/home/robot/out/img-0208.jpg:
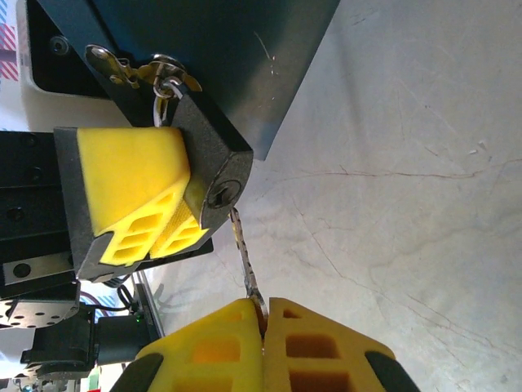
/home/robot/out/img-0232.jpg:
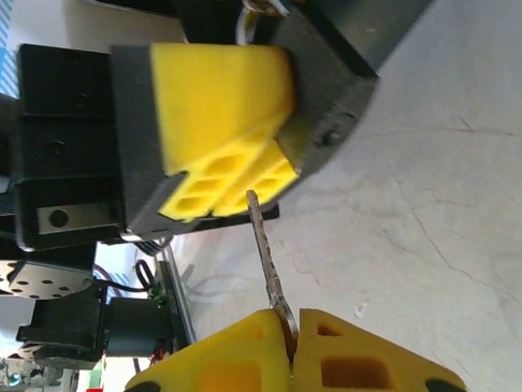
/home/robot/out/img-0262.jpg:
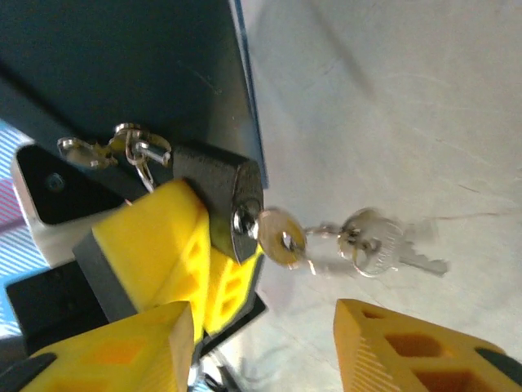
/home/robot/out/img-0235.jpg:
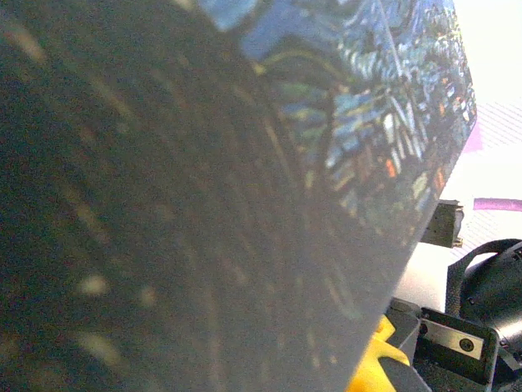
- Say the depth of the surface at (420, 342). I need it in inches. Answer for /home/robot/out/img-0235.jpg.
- The surface at (420, 342) is at a depth of 6.5 inches.
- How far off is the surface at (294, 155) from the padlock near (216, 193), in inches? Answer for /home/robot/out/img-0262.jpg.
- The segment joining the padlock near (216, 193) and the surface at (294, 155) has a length of 4.8 inches.
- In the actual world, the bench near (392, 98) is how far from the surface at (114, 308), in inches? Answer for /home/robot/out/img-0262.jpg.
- The real-world distance between the bench near (392, 98) and the surface at (114, 308) is approximately 5.1 inches.
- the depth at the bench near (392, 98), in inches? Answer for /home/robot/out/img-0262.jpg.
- The camera is separated from the bench near (392, 98) by 5.1 inches.
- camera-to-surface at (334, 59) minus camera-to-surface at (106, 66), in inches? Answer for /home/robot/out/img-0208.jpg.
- The camera's distance to the surface at (334, 59) is greater than its distance to the surface at (106, 66) by 3.1 inches.
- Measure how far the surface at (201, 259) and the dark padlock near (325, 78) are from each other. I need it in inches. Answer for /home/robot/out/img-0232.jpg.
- The Euclidean distance from the surface at (201, 259) to the dark padlock near (325, 78) measures 14.1 inches.
